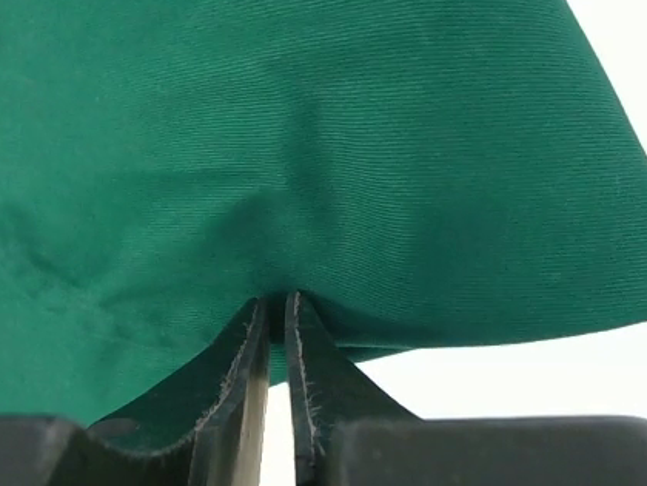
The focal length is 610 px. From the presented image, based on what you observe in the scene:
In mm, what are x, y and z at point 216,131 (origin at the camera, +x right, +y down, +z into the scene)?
(-25, -26, 142)

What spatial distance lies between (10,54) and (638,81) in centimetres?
16.2

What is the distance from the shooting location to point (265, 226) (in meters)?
0.15

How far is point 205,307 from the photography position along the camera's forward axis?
16.5 centimetres

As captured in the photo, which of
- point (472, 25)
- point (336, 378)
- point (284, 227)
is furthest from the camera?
point (284, 227)

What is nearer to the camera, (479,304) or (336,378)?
(336,378)

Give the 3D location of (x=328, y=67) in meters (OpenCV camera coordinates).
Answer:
(0.001, -0.037, 0.129)

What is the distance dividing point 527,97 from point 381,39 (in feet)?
0.10

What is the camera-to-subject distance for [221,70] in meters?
0.14

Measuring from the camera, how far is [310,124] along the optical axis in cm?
13.4

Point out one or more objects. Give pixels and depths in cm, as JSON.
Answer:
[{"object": "cloth", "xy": [265, 88], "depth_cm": 13.5}]

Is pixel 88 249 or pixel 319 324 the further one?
pixel 88 249

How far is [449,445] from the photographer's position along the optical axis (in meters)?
0.03

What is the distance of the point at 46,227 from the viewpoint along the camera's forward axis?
180 millimetres

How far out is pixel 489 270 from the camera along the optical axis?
0.13 m

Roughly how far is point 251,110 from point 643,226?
0.09 meters

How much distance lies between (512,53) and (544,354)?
8.9cm

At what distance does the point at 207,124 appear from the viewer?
0.14m
